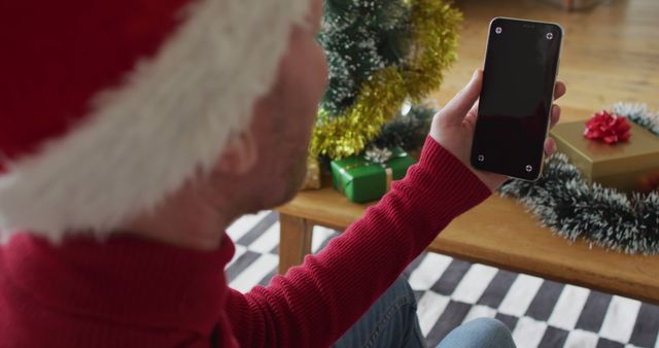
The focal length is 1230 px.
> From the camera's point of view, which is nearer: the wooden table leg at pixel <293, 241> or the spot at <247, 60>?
the spot at <247, 60>
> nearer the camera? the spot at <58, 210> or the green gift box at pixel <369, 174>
the spot at <58, 210>
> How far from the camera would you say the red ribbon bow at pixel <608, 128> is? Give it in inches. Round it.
60 inches
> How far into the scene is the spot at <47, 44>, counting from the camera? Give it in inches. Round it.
36 inches
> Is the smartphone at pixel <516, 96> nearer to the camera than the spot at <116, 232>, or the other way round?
the spot at <116, 232>
